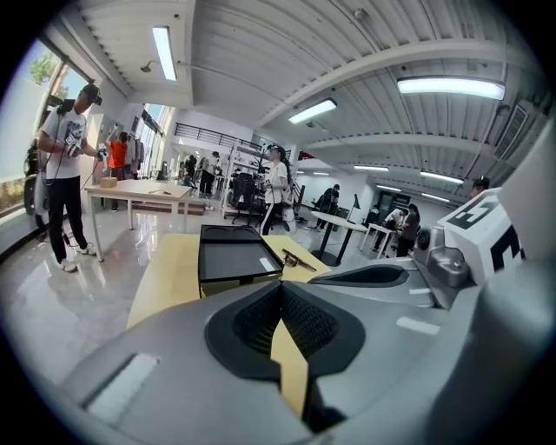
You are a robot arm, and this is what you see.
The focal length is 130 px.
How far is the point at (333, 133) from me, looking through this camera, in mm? 15295
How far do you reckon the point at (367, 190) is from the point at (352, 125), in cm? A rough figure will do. 1575
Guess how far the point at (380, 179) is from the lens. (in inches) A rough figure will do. 960
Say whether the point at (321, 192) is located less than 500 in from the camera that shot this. No.
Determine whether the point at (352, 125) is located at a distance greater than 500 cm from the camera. Yes.
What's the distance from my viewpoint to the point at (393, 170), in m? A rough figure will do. 18.30
